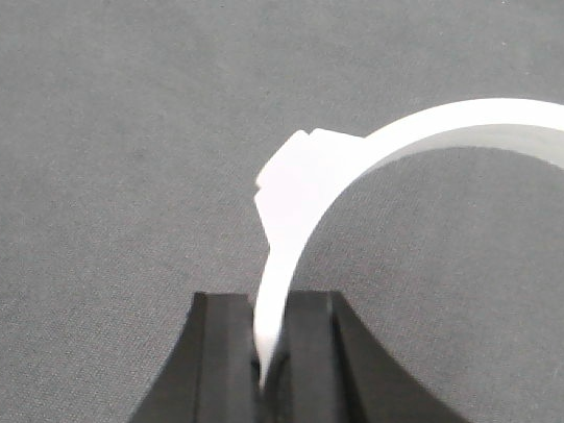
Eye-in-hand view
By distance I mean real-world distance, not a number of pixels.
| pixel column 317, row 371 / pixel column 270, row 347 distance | 1.3 centimetres |
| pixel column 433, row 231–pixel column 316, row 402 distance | 32.6 centimetres |
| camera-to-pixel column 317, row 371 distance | 9.4 centimetres |
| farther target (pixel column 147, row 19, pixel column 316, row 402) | pixel column 147, row 19 |
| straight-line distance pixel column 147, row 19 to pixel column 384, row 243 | 30.4 centimetres |
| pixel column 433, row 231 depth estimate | 39.6 centimetres |
